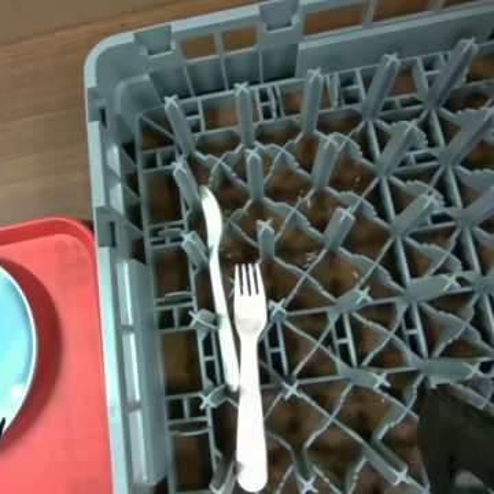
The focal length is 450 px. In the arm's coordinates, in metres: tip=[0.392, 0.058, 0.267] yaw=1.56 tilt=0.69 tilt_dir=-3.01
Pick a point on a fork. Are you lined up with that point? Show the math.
Fork: at (247, 358)
Spot straight below the gripper: (245, 375)
Offset right in the picture ≈ 0.002 m
Offset up in the picture ≈ 0.012 m
Picture right, in the arm's axes = (cos(yaw), sin(yaw)) = (cos(1.56), sin(1.56)) = (0.011, 1.000)
Picture up, in the arm's axes = (-sin(yaw), cos(yaw)) = (-1.000, 0.011)
Move = offset right × picture right + offset up × picture up = 0.002 × (0.011, 1.000) + 0.012 × (-1.000, 0.011) = (-0.012, 0.002) m
Goal = tip + move = (0.392, 0.058) + (-0.012, 0.002) = (0.380, 0.060) m
Length of the move = √((-0.012)² + 0.002²) = 0.012 m
Lined up (within 0.02 m)? 0.012 < 0.02, so yes
